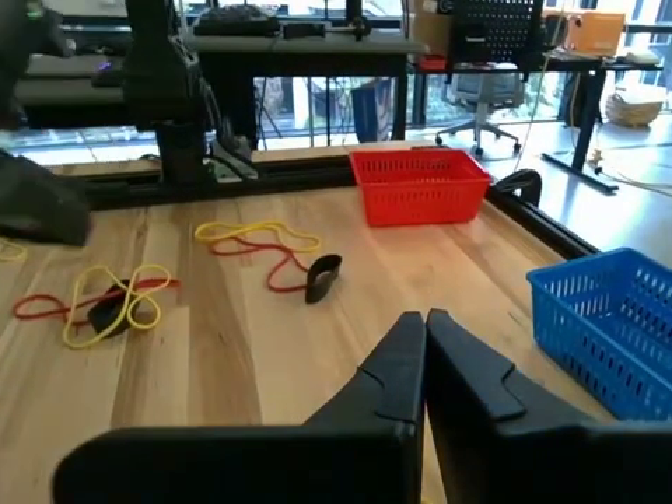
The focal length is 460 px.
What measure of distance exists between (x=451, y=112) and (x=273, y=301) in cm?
348.4

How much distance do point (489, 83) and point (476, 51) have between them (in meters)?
1.109

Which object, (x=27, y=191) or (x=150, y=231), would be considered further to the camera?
(x=150, y=231)

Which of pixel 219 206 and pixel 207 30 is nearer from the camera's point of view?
pixel 219 206

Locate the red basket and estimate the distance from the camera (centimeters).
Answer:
[419,184], 48.3 centimeters

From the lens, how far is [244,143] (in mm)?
715

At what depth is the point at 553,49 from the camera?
2.367 m

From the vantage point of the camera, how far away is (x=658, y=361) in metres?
0.312

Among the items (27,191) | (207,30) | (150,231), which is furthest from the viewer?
(207,30)

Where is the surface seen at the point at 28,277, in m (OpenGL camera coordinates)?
(-0.272, -0.023, -0.434)

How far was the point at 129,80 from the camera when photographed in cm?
50.0

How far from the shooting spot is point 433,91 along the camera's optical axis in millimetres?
3476

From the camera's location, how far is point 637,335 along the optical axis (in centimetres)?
33.7

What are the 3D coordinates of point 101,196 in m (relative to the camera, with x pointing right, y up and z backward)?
(-0.270, 0.064, -0.559)

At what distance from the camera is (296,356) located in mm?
336

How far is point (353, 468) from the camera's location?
35mm

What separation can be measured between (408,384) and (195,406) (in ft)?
0.864

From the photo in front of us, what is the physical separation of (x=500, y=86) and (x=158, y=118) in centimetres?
306.2
